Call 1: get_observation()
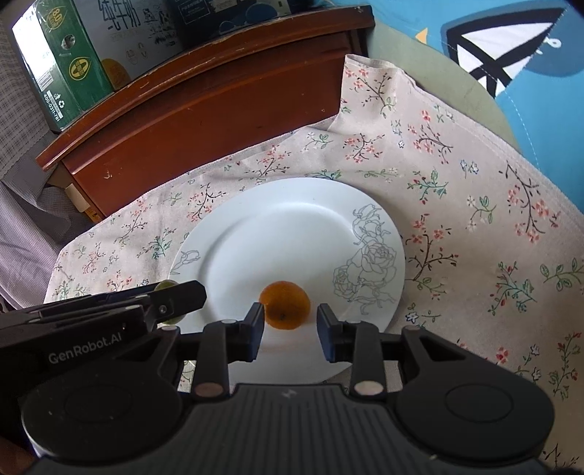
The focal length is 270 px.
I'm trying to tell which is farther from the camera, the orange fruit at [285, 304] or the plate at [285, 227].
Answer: the plate
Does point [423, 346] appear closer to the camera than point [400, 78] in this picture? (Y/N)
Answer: Y
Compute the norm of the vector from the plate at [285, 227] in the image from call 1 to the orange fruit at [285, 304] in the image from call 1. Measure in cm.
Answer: 11.9 centimeters
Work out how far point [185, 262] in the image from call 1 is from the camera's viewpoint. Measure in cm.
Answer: 24.7 centimeters
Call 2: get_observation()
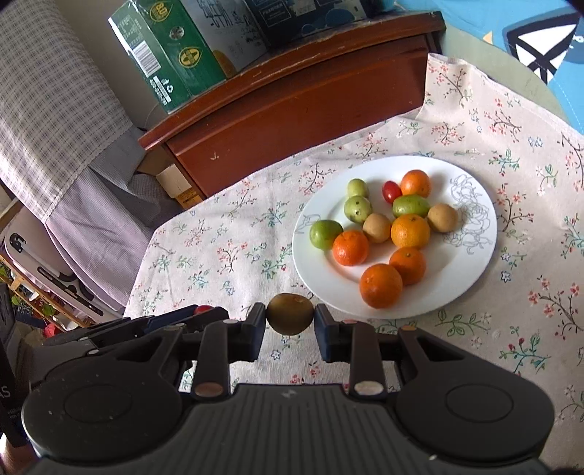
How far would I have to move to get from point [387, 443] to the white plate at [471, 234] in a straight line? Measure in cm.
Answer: 21.6 centimeters
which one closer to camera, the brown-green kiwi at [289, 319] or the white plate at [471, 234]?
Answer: the brown-green kiwi
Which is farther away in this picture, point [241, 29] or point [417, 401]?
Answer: point [241, 29]
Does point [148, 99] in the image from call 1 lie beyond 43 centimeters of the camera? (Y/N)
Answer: N
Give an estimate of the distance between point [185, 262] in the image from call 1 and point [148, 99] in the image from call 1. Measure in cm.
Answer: 20.6 centimeters
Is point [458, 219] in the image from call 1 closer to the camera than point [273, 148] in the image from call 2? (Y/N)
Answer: Y
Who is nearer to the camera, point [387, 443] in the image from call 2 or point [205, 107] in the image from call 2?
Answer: point [387, 443] in the image from call 2
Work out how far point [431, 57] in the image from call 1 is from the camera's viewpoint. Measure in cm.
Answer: 16.5 centimeters
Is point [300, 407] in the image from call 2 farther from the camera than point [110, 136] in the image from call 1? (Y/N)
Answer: N
